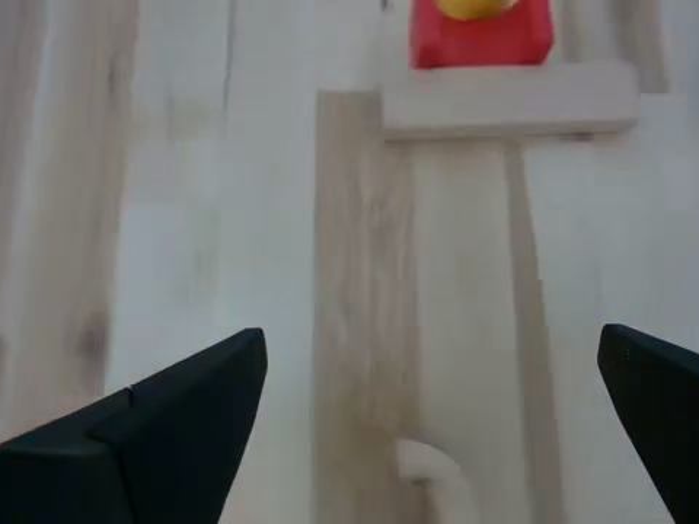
Query: Would advancing the gripper 10 inches along its pointing direction leave the fingertips short of the point level with the red block at (x=479, y=34)? (yes/no)
Result: No
Query: To back off from the red block at (x=479, y=34), should the gripper slide right or left?
Result: left
Query: Camera directions only: what left/right, up/down and forward/back move takes the red block at (x=479, y=34) to the pale wood bar at (x=508, y=105)? (Unit: inches) Count left and down and forward as positive.
Result: -0.6, +1.3, +0.2
